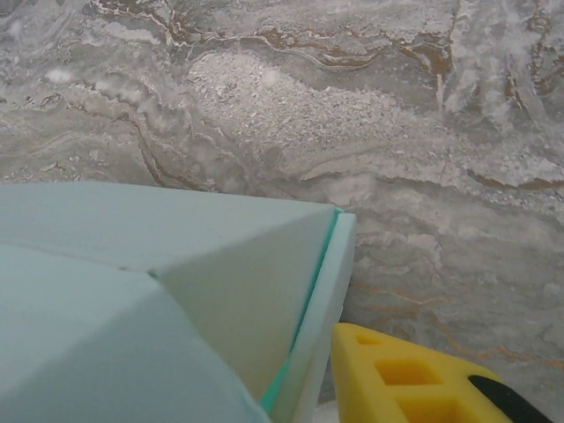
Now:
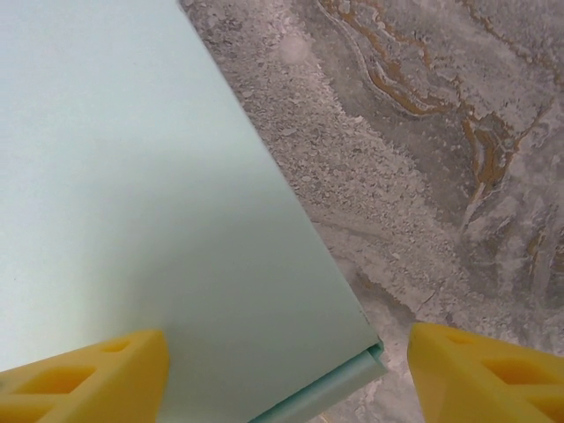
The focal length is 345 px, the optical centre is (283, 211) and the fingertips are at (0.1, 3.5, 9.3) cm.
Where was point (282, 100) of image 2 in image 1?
[275, 106]
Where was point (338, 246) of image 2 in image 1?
[353, 167]
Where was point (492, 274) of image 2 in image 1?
[487, 125]
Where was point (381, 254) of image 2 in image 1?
[387, 156]
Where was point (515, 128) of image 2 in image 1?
[441, 31]
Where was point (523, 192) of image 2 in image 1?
[475, 62]
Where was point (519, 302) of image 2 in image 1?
[527, 132]
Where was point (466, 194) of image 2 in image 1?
[430, 87]
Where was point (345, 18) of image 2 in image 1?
[293, 46]
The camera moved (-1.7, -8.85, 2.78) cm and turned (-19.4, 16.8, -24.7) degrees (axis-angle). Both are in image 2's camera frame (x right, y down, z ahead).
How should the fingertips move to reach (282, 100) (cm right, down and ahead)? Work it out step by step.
Same point in image 1: (275, 106)
Lens distortion: small
With the camera's turn undone = (275, 106) rotated by (19.4, -16.8, 24.7) degrees = (246, -62)
Parallax in y = -62 - 100 = -162 px
Pixels from centre = -62 - 211 = -273 px
Depth = (focal length * move down - pixels from centre * move ahead) / parallax = (345 * (-8.85) - (-273) * 2.78) / (-162) = (-3053.25 - (-758.94)) / (-162) = -2294.31 / (-162) = 14.2 cm
Right of the camera = (x - centre x) * depth / focal length = (282 - 283) * 14.2 / 345 = 0.0 cm
Down from the camera = (y - centre y) * depth / focal length = (100 - 211) * 14.2 / 345 = -4.6 cm
From the fingertips = (right, down, depth) - fingertips = (0.0, -4.6, 14.2) - (0.1, 3.5, 9.3) = (-0.1, -8.1, 4.9) cm
Between the fingers? no
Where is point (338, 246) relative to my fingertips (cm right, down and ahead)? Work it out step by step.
Same point in image 1: (353, 167)
Lens distortion: small
With the camera's turn undone = (353, 167) rotated by (19.4, -16.8, 24.7) degrees = (294, 59)
Parallax in y = 59 - 246 = -187 px
Pixels from centre = 59 - 211 = -152 px
Depth = (focal length * move down - pixels from centre * move ahead) / parallax = (345 * (-8.85) - (-152) * 2.78) / (-187) = (-3053.25 - (-422.56)) / (-187) = -2630.69 / (-187) = 14.1 cm
Right of the camera = (x - centre x) * depth / focal length = (338 - 283) * 14.1 / 345 = 2.2 cm
Down from the camera = (y - centre y) * depth / focal length = (246 - 211) * 14.1 / 345 = 1.4 cm
From the fingertips = (right, down, depth) - fingertips = (2.2, 1.4, 14.1) - (0.1, 3.5, 9.3) = (2.1, -2.1, 4.8) cm
Between the fingers? no
